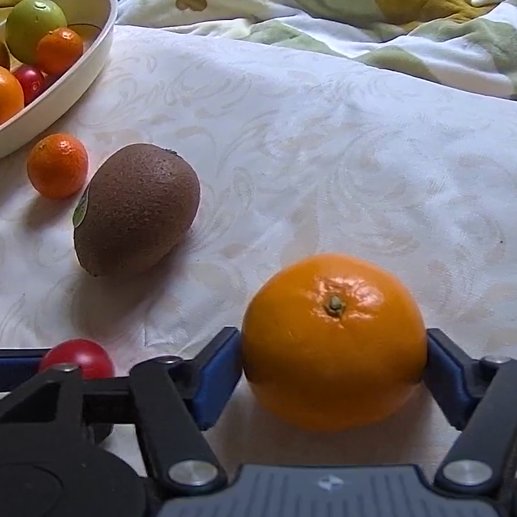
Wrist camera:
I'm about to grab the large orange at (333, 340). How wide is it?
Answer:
0.049 meters.
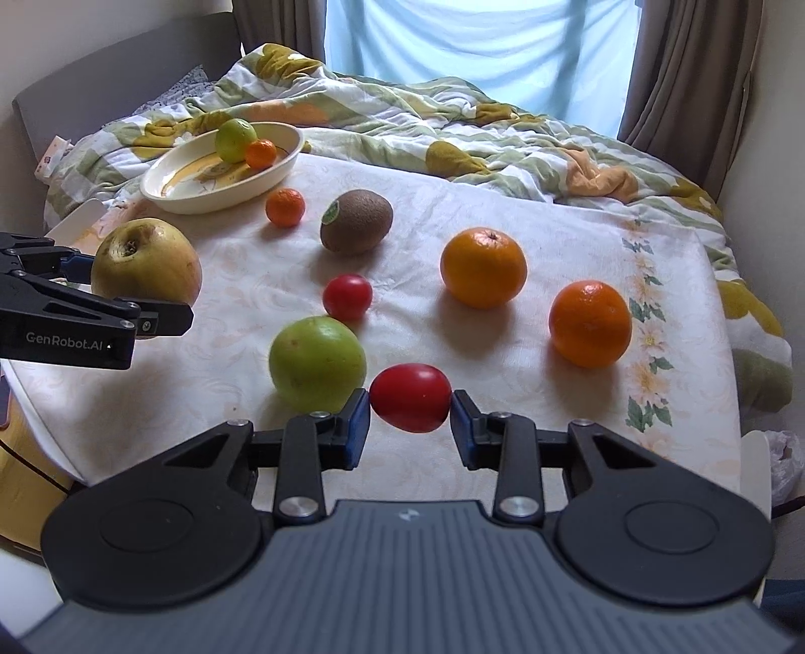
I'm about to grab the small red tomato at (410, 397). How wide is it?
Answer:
0.030 meters.
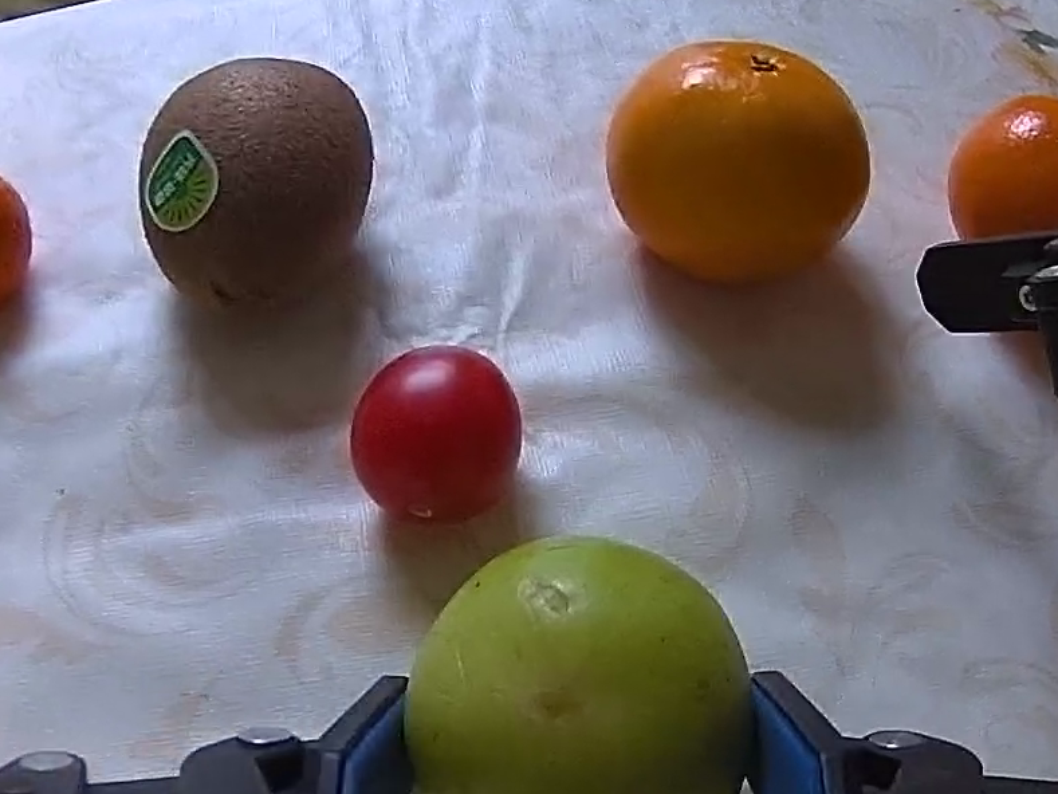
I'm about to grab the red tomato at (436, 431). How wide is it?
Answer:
0.030 meters.
